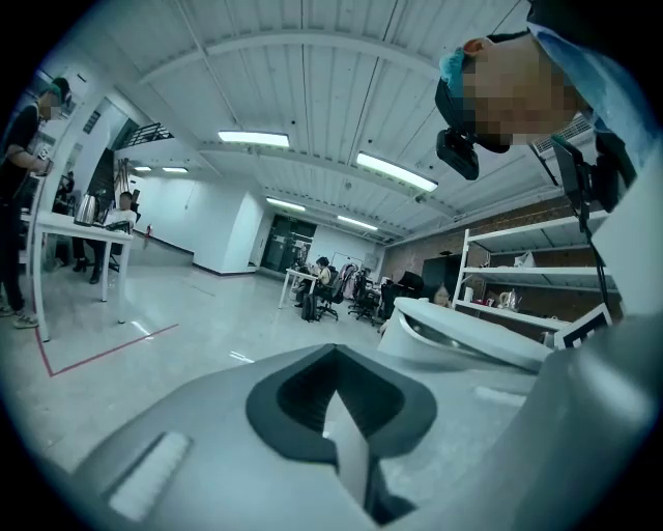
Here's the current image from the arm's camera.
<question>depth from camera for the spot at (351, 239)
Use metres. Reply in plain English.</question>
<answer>About 5.09 meters from the camera.</answer>
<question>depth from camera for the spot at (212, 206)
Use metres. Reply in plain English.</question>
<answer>About 3.42 meters from the camera.</answer>
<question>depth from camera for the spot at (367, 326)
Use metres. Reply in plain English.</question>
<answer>About 3.25 meters from the camera.</answer>
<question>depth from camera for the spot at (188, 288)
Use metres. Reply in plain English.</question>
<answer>About 1.97 meters from the camera.</answer>
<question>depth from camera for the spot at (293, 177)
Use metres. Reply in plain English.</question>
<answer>About 3.39 meters from the camera.</answer>
